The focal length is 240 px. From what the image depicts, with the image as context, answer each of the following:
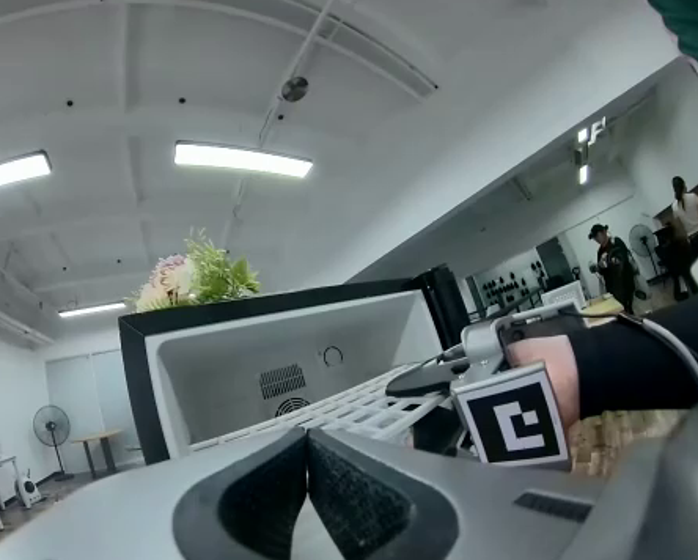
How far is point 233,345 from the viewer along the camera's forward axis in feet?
0.810

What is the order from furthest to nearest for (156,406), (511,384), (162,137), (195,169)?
1. (195,169)
2. (162,137)
3. (156,406)
4. (511,384)

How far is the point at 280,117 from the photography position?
2.374 m

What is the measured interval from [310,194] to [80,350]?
527.5 cm

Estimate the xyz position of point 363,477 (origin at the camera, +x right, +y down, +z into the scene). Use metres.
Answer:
(0.008, 0.064, 0.063)

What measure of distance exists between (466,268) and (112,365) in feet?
26.808

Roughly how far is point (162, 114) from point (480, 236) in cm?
630.0

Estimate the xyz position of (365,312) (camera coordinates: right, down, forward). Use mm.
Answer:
(24, 46, 342)

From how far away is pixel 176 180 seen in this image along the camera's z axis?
2447mm

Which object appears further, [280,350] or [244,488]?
[280,350]

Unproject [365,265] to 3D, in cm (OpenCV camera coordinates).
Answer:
(24.1, -21.9, 349.2)

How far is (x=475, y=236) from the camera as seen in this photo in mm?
5492

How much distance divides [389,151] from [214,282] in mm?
3315

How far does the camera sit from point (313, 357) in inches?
17.71

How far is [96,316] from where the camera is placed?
3080 mm

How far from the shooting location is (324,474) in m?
0.080

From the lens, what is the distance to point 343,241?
3.786m

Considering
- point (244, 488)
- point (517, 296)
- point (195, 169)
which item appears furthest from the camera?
point (517, 296)

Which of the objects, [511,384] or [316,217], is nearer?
[511,384]

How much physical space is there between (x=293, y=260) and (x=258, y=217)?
4.314ft

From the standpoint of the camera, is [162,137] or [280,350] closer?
[280,350]

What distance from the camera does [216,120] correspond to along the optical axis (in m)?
2.043

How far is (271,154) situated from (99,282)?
4.624m
